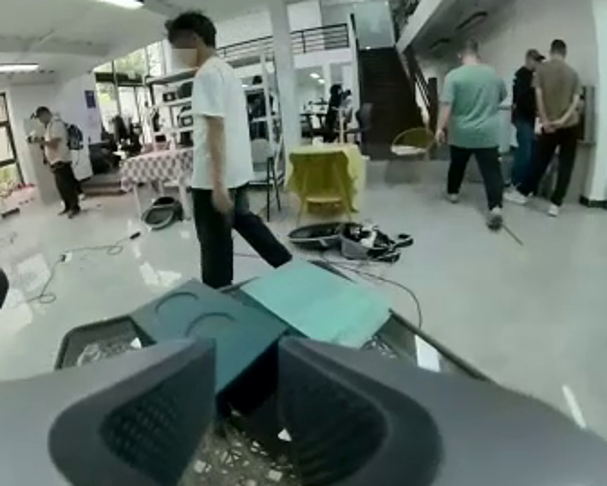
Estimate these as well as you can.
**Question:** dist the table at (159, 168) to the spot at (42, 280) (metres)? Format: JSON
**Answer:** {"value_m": 1.67}

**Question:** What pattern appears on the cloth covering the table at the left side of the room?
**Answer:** The cloth has a red and white checkered pattern.

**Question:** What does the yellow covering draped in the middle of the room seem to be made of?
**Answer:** Fabric.

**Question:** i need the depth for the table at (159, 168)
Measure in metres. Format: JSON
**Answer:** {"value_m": 2.65}

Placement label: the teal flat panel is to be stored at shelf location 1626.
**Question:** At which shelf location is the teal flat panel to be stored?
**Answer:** The teal flat panel is to be stored at shelf location 1626.

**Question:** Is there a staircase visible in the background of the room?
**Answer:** Yes, a dark staircase is visible in the background.

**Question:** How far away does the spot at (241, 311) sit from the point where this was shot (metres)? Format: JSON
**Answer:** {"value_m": 0.44}

